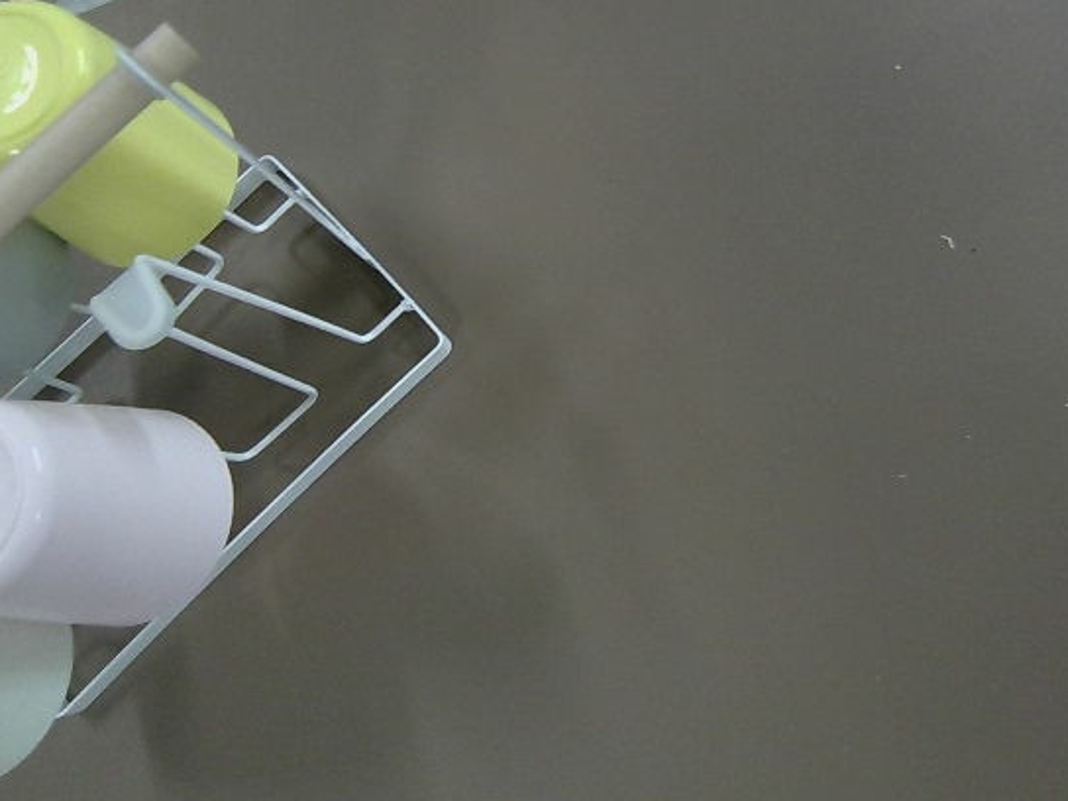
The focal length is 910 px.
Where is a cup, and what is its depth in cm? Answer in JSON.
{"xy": [105, 497], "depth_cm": 26.6}
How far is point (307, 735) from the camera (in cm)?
38.2
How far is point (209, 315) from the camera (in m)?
0.43
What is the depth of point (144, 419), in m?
0.30
